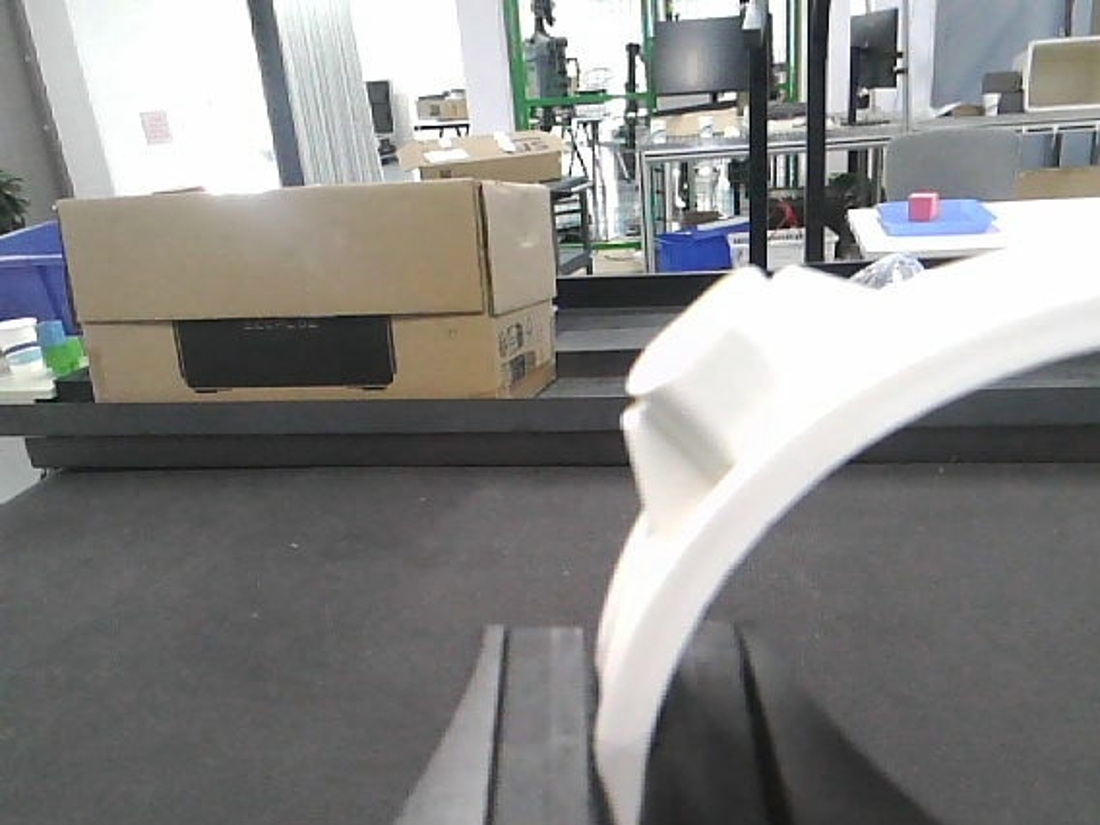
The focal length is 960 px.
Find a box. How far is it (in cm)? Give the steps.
Location: (295, 291)
Opposite edges: (73, 294), (552, 287)
Size in pixels = √((552 − 73)² + (294 − 287)²) = 479 px
True size ≈ 50.3 cm
Depth = focal length × true size / size in pixels = 960 × 50.3 / 479 = 100.8 cm
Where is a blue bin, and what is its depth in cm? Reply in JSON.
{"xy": [45, 289], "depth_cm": 162.1}
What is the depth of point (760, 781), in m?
0.084
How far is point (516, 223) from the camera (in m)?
1.017
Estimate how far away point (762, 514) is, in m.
0.084
